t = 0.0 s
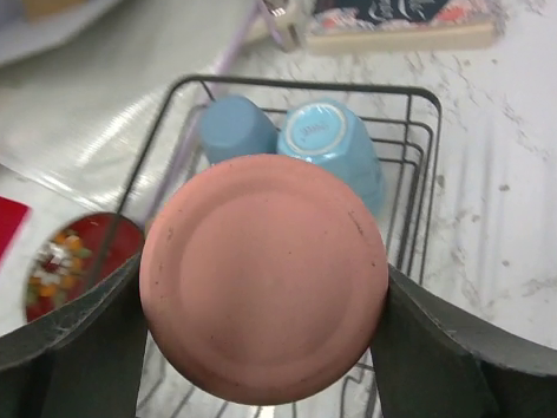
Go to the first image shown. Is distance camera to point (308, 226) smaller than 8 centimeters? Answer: no
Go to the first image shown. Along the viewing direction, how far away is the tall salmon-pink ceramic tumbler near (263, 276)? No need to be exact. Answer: ~11 centimeters
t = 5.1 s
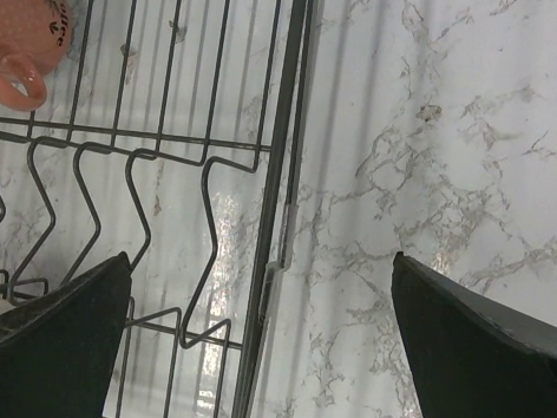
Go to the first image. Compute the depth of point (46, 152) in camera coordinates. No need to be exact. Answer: ~53 centimeters
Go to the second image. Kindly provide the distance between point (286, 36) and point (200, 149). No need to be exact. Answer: ~8 centimeters
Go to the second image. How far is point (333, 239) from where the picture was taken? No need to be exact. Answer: ~26 centimeters
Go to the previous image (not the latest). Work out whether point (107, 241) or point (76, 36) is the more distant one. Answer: point (76, 36)
